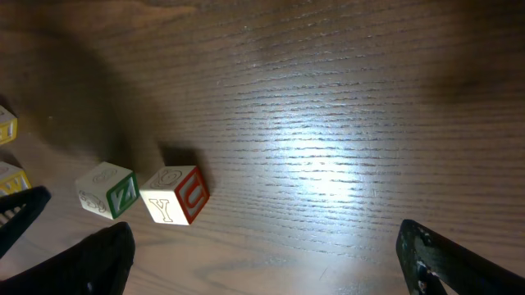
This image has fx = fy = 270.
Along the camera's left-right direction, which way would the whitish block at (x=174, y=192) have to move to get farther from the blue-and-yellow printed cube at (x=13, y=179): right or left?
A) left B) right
B
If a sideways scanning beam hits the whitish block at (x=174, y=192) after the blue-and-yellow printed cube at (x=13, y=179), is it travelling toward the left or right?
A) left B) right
B
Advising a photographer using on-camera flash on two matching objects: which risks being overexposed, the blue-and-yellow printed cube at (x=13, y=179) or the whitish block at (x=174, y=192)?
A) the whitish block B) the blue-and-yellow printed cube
A
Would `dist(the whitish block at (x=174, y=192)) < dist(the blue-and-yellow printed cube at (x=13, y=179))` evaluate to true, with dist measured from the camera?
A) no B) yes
B
